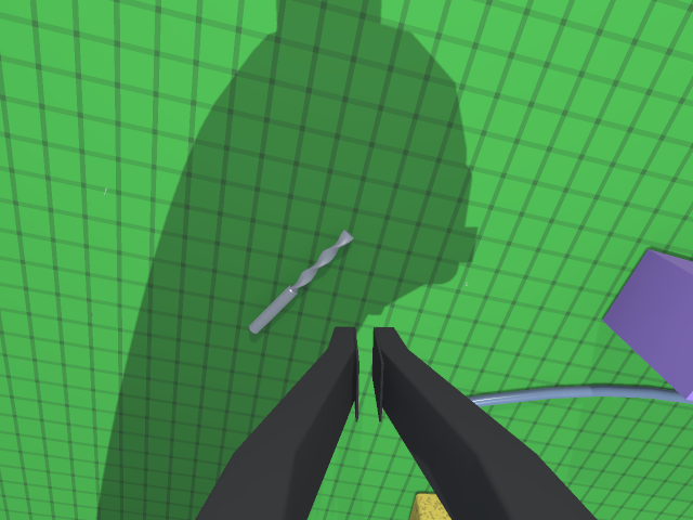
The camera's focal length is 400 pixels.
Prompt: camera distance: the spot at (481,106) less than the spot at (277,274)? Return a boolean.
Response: True

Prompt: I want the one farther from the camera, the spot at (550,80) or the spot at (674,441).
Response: The spot at (674,441).

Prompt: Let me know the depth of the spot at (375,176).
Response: About 15.9 centimetres.

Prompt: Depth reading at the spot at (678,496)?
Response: About 24.2 centimetres.

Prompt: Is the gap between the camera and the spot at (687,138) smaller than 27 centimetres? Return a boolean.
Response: True

